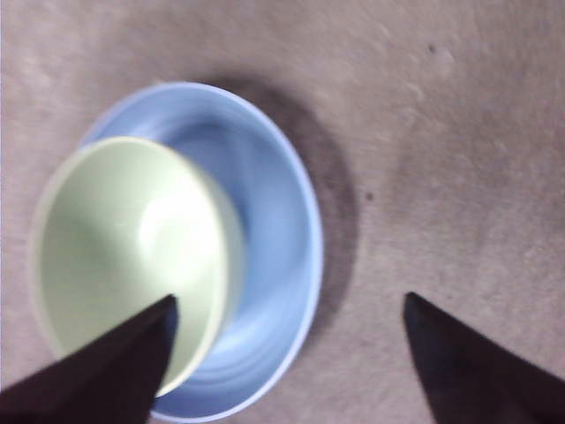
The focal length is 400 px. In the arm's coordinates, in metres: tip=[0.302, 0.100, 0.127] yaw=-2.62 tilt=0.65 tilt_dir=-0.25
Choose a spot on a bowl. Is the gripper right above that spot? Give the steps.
Bowl: at (124, 238)
Going straight down, the gripper lands at: (380, 279)
Error right in the image ≈ -0.169 m
Error up in the image ≈ 0.019 m
Image right, in the arm's axes = (cos(yaw), sin(yaw)) = (cos(-2.62), sin(-2.62)) = (-0.867, -0.498)
Image up, in the arm's axes = (-sin(yaw), cos(yaw)) = (0.498, -0.867)
Move = error right × image right + error up × image up = -0.169 × (-0.867, -0.498) + 0.019 × (0.498, -0.867) = (0.156, 0.068) m
Goal = tip + move = (0.302, 0.100) + (0.156, 0.068) = (0.458, 0.168) m
Distance to move = √(0.156² + 0.068²) = 0.170 m
Lined up (within 0.02 m)? 0.170 ≥ 0.02, so no
